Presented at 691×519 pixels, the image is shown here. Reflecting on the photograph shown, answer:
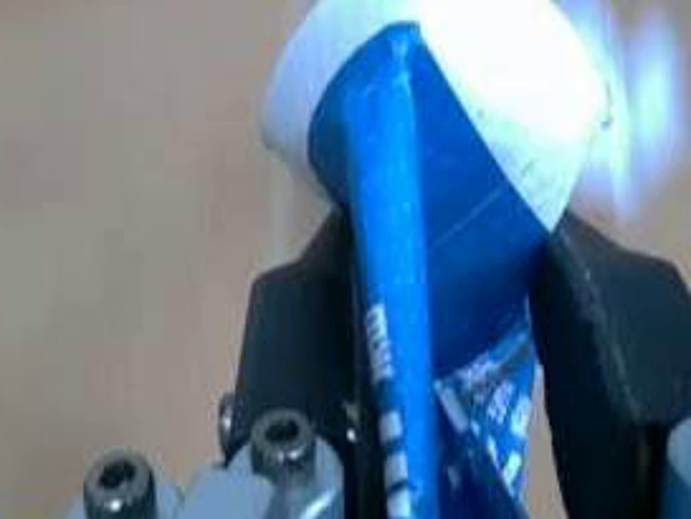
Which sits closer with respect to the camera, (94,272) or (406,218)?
(406,218)

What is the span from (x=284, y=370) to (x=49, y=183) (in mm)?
305

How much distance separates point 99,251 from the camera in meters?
0.359

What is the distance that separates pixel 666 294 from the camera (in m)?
0.112

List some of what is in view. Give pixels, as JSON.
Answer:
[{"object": "blue-white packet", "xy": [444, 398]}]

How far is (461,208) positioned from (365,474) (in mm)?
38

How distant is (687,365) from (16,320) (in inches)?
11.87

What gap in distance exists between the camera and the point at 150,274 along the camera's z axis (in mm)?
351

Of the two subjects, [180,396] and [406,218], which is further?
[180,396]

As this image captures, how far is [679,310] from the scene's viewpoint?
0.361 feet

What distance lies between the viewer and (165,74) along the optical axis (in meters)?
0.411

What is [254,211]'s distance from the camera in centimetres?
36.4

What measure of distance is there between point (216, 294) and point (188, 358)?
2.5 cm

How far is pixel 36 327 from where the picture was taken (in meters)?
0.342

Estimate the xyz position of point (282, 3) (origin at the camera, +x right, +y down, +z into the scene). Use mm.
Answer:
(-33, -101, 432)

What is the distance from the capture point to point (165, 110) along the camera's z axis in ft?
1.308

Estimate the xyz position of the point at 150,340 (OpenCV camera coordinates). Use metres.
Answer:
(-0.079, 0.025, 0.335)

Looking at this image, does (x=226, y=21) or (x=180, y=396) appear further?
(x=226, y=21)
